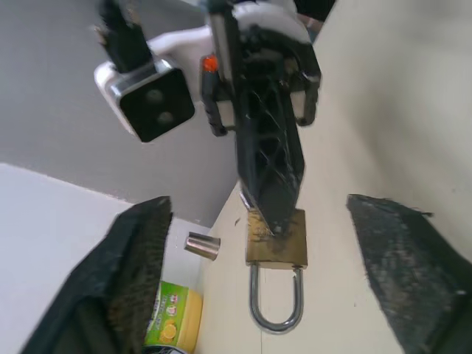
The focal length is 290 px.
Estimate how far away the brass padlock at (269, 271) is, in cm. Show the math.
Real size ≈ 2.1 cm
Opposite edges: (250, 271), (301, 271)
Size in the image = 301 - 250 = 51 px
Distance from the camera = focal length · real size / size in the image = 290 · 2.1 / 51 = 11.9 cm
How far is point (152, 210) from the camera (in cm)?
8.6
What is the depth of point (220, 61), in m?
0.124
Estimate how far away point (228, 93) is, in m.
0.136
